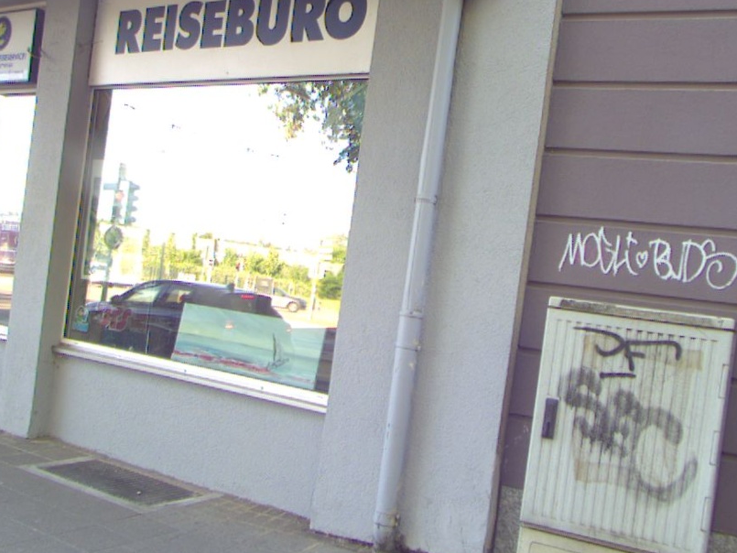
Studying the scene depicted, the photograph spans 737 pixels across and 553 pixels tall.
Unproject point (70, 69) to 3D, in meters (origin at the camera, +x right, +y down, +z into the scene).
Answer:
(-2.12, -1.42, 6.38)

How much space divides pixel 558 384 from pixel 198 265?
22.3ft

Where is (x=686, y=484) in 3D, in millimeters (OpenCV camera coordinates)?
(1294, 822, 3731)

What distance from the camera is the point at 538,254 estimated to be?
14.5 feet

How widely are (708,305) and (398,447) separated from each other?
5.15 ft

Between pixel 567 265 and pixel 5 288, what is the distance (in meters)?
4.49

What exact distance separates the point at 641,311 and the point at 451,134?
1355mm

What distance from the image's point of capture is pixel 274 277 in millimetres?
9938

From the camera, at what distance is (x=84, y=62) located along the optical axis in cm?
644

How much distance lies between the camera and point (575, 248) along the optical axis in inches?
170

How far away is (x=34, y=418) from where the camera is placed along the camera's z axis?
20.7ft

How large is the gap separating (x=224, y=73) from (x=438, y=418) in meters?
2.61

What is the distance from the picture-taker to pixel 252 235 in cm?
1023

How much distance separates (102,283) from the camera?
20.7 feet

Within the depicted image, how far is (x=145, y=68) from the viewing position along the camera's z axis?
614 centimetres

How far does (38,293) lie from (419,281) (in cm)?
323

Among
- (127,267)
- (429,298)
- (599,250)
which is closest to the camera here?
(599,250)

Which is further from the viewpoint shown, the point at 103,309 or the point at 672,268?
the point at 103,309

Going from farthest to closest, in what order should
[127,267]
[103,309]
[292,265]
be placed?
[292,265] > [103,309] > [127,267]

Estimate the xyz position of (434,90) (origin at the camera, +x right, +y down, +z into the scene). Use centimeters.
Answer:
(33, -92, 471)

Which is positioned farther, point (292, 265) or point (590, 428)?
point (292, 265)

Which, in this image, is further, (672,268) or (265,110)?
(265,110)

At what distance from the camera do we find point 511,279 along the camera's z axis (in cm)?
436
